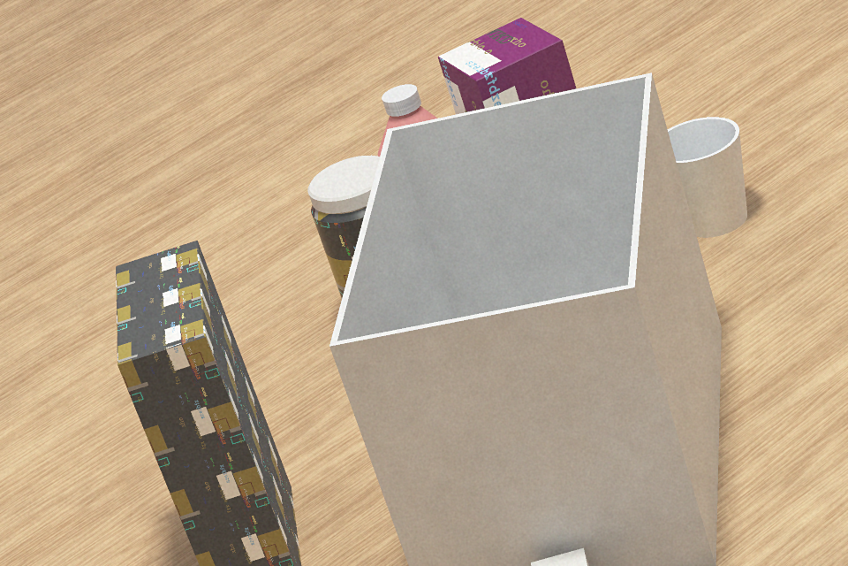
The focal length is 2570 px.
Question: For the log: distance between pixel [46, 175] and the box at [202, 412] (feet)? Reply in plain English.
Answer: Best guess: 2.9 ft.

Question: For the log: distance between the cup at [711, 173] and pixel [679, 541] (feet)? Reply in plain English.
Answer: Best guess: 1.4 ft.

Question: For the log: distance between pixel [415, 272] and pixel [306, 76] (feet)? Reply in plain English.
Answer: Best guess: 2.5 ft.

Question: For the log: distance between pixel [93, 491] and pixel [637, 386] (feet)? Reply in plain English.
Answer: Best guess: 1.8 ft.

